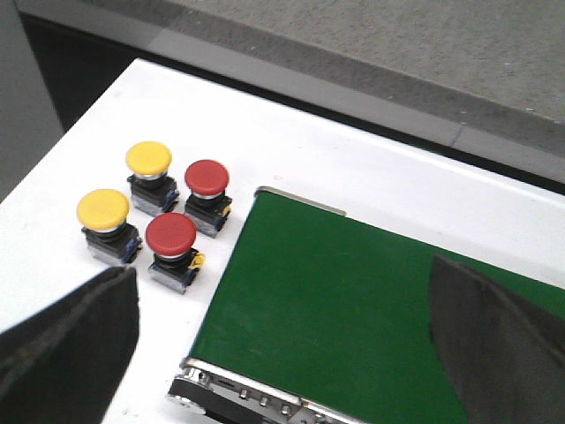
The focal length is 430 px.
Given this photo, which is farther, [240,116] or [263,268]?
[240,116]

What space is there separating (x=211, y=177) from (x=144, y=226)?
96mm

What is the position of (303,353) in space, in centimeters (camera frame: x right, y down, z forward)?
(1.4, 11.0, 29.7)

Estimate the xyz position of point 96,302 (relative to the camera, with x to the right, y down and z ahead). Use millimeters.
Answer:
(-34, 20, 79)

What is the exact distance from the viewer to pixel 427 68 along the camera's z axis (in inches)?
18.53

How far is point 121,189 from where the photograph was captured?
43.6 cm

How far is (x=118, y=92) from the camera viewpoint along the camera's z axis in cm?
52.1

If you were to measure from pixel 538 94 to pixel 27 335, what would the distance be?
0.527 meters

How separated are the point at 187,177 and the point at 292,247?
4.18 inches

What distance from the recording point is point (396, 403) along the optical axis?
0.939 feet

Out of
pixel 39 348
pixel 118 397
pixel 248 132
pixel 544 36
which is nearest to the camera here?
pixel 39 348

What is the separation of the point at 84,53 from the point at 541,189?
617 millimetres

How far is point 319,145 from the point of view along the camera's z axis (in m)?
0.511

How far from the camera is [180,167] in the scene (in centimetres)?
46.2

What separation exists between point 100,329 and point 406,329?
0.278 metres

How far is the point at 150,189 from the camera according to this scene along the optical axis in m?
0.393

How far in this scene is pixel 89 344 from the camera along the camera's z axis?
77mm

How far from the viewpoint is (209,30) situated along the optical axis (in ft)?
1.644

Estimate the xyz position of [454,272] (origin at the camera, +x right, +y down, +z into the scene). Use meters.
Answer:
(0.037, 0.018, 0.095)

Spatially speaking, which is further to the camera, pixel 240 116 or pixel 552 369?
pixel 240 116

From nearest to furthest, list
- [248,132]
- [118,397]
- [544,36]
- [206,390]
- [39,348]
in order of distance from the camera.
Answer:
[39,348]
[206,390]
[118,397]
[248,132]
[544,36]

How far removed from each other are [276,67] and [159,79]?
0.151 m
